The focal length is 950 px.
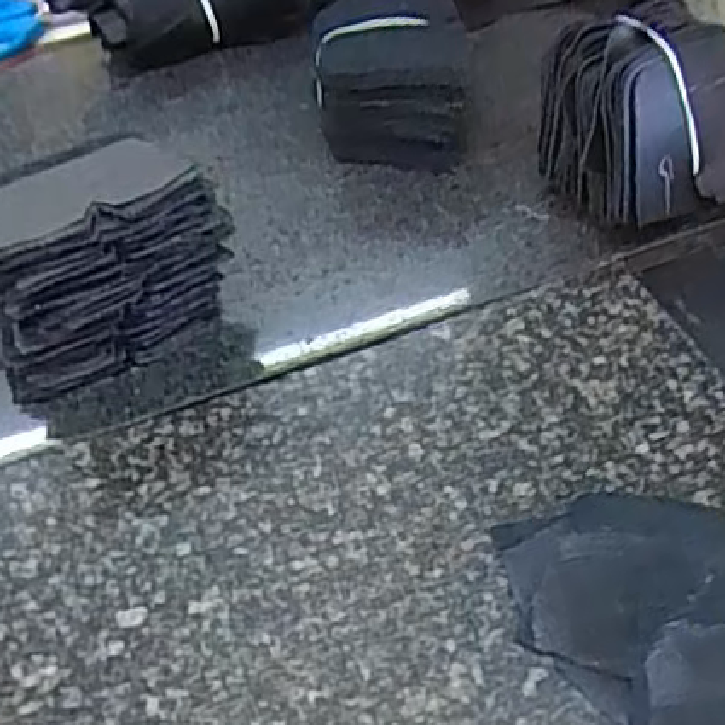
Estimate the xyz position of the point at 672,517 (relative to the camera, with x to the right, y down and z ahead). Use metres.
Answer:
(0.124, 0.062, 0.378)

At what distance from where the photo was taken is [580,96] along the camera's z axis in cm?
50.2

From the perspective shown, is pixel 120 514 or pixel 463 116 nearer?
pixel 120 514

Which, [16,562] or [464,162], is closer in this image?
[16,562]

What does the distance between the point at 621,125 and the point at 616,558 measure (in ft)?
0.758

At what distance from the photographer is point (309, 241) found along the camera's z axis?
1.708 ft

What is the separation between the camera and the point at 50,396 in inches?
17.66

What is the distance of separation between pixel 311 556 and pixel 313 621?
0.029m

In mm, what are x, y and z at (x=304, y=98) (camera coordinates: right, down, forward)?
(-37, -168, 614)

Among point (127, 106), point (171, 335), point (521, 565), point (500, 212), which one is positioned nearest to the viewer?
point (521, 565)

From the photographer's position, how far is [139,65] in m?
0.654

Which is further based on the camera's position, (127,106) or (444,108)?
(127,106)

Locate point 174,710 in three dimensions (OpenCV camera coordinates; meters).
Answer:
(-0.068, 0.125, 0.342)

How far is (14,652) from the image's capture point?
1.191ft

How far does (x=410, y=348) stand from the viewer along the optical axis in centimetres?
45.9

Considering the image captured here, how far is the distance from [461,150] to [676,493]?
0.826 feet

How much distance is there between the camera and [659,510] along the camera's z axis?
0.382 metres

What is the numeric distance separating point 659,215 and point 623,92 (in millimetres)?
66

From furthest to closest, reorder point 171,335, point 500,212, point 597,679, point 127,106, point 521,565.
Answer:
point 127,106 → point 500,212 → point 171,335 → point 521,565 → point 597,679

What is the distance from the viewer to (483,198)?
0.537 meters

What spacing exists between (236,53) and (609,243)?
307 mm

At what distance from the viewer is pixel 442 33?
1.750 feet

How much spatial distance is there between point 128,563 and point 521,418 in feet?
0.586
